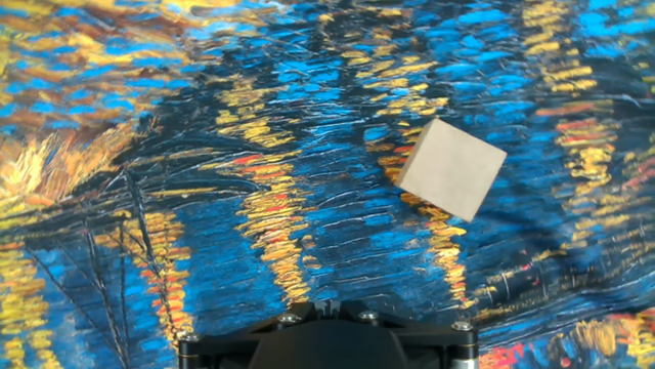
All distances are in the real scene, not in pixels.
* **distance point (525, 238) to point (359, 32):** 22.8 centimetres
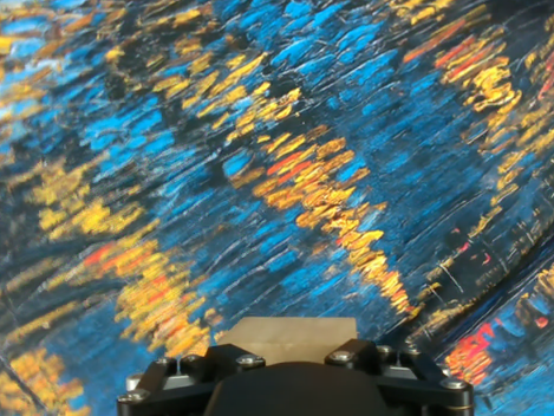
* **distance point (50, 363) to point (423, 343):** 26.5 centimetres
